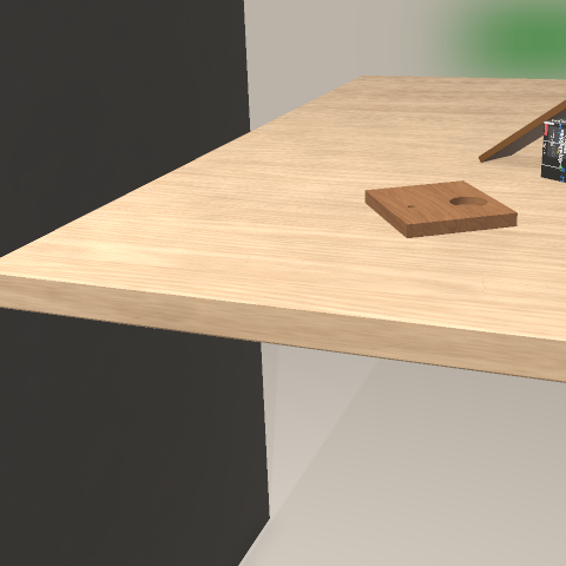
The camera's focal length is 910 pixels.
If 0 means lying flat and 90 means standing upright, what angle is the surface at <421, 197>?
0°.
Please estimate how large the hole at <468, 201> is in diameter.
1.2 inches.
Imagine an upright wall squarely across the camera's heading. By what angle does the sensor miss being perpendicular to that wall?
69°.
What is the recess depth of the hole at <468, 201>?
0.3 inches.
